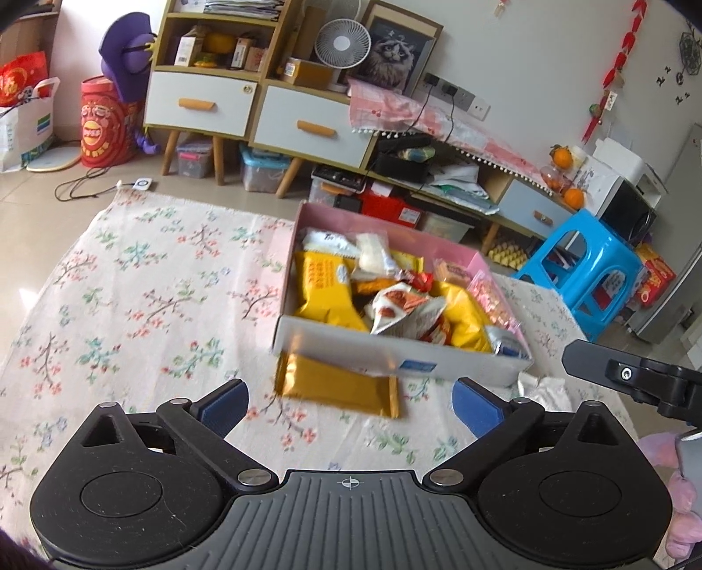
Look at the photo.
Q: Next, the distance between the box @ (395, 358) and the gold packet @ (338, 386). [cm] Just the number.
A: 5
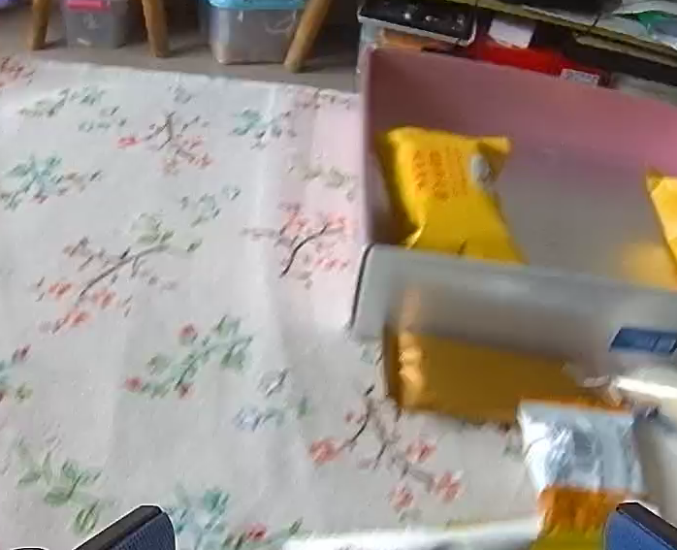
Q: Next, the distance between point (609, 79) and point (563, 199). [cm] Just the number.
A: 89
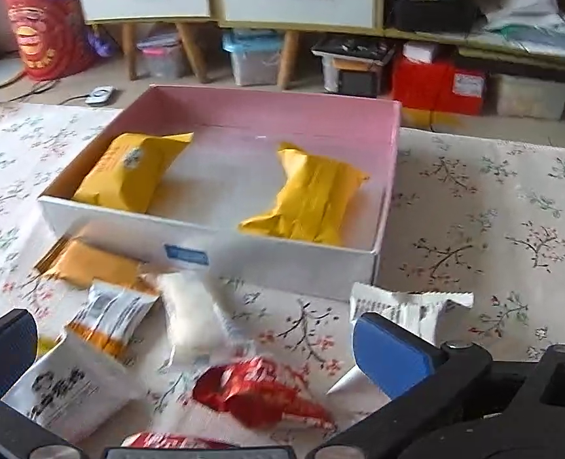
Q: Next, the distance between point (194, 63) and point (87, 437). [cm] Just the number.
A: 115
